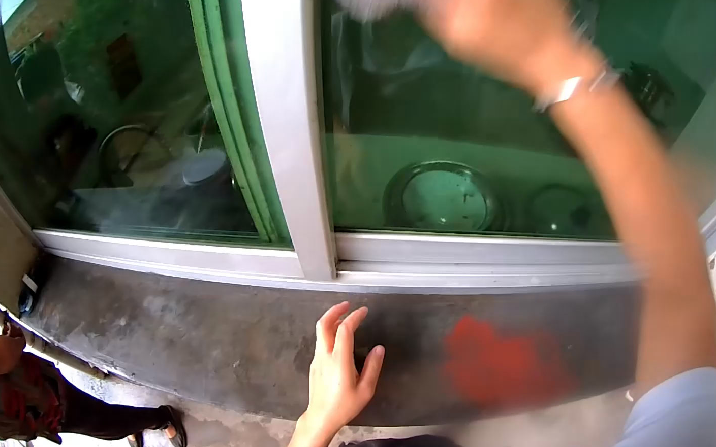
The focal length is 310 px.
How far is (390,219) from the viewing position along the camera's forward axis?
74.7cm

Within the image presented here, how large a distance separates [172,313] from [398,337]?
36.0 cm

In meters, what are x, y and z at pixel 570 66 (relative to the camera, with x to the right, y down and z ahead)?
(0.126, -0.099, 0.142)

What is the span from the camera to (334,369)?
12.51 inches

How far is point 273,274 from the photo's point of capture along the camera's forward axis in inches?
16.43

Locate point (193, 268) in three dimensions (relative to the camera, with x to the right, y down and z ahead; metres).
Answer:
(-0.257, 0.066, 0.435)

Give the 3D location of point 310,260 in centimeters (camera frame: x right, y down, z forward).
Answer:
(-6.0, 4.6, 38.7)

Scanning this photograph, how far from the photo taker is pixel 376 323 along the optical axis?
1.401ft

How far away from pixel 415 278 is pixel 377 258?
0.202ft

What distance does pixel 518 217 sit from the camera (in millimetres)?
694

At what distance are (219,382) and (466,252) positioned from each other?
401mm

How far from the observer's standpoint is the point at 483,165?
0.886 m

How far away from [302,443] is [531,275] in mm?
395

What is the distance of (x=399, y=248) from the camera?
0.429 metres

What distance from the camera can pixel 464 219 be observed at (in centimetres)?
74.2

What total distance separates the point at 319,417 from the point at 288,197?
0.237 metres

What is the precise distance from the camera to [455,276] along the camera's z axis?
0.427m

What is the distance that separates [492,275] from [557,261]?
0.113 meters
